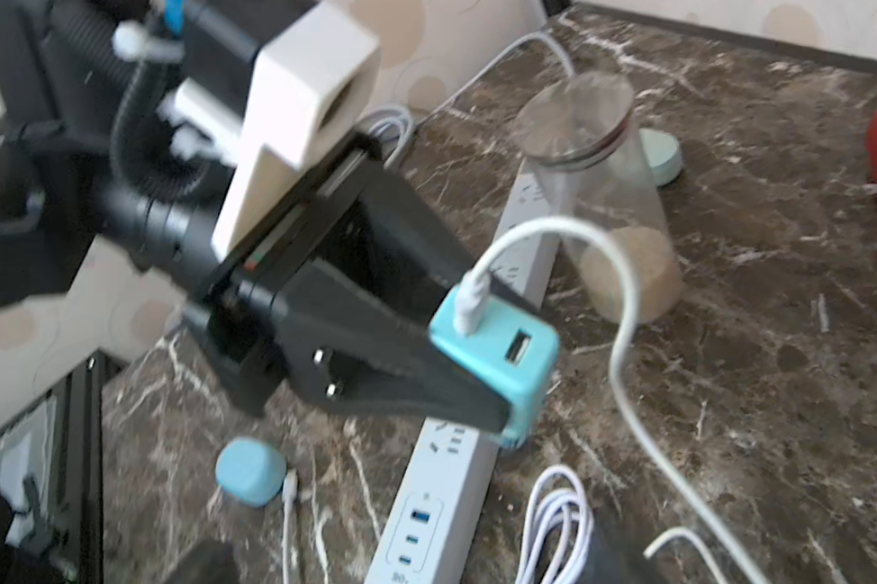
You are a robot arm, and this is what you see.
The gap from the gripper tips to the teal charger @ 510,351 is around 0.105 m.
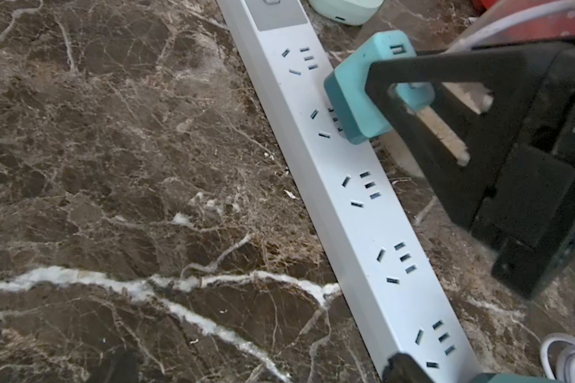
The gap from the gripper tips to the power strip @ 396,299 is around 0.132 m.
